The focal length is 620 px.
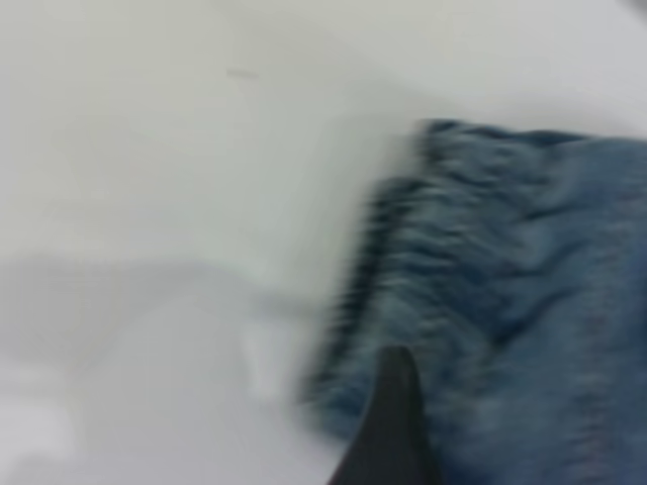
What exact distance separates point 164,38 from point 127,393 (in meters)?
0.11

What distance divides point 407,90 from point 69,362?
163mm

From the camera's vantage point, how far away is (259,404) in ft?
0.63

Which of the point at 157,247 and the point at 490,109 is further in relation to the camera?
the point at 490,109

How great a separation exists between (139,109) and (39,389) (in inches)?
3.36

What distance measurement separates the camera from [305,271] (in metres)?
0.21

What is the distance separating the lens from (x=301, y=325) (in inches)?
8.08

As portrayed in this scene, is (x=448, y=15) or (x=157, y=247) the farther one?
(x=448, y=15)

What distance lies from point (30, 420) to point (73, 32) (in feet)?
0.36

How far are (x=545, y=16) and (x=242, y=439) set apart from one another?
25.9cm

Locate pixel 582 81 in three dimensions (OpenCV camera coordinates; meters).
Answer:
(0.130, -0.087, 0.322)

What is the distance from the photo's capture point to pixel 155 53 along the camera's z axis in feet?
0.64

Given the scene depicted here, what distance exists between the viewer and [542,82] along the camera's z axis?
30.4cm

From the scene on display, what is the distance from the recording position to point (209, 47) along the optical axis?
207mm

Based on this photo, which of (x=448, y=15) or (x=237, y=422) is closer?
(x=237, y=422)

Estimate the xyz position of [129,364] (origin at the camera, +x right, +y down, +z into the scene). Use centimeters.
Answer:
(-5.6, 3.2, 17.4)

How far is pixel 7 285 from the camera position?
0.16 m

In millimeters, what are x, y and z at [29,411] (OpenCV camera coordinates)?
(-77, 41, 159)

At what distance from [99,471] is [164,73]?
119 millimetres

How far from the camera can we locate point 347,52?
238 millimetres

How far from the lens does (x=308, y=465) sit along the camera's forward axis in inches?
7.65
